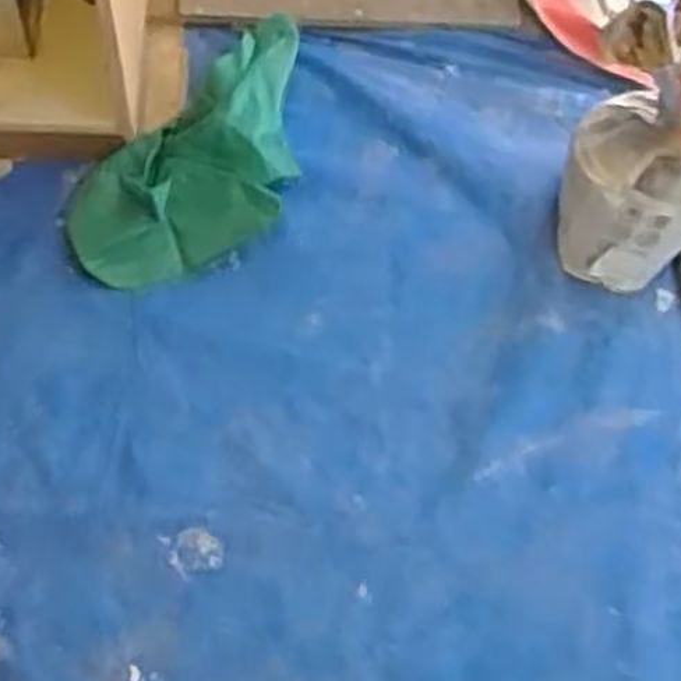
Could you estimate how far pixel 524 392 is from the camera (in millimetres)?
1498

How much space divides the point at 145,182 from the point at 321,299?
310 millimetres

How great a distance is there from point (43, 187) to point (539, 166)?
774 millimetres

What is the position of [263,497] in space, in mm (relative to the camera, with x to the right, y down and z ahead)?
(-107, 216, 1416)

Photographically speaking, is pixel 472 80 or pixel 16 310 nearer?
pixel 16 310

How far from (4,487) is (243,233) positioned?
50.2 cm

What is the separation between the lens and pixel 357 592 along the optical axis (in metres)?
1.35

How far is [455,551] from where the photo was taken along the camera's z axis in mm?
1392

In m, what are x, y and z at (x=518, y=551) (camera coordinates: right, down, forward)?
(0.241, 0.286, 1.393)

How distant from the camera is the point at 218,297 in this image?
5.029 ft

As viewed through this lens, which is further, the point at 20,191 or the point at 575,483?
the point at 20,191

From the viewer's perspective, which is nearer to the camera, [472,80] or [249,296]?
[249,296]

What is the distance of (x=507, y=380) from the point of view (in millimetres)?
1500

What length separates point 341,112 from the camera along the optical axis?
5.607 ft

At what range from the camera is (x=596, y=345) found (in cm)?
153.1

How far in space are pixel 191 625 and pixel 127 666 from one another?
9.3cm

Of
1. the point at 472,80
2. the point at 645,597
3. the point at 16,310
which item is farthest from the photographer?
the point at 472,80

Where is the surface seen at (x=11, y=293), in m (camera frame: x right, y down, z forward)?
(-0.484, -0.068, 1.525)

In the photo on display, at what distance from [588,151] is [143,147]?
0.67m

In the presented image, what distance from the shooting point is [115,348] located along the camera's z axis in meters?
1.50

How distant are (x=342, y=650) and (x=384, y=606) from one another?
3.29 inches

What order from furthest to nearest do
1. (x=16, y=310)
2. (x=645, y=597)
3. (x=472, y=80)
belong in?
(x=472, y=80)
(x=16, y=310)
(x=645, y=597)

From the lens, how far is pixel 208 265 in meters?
1.54
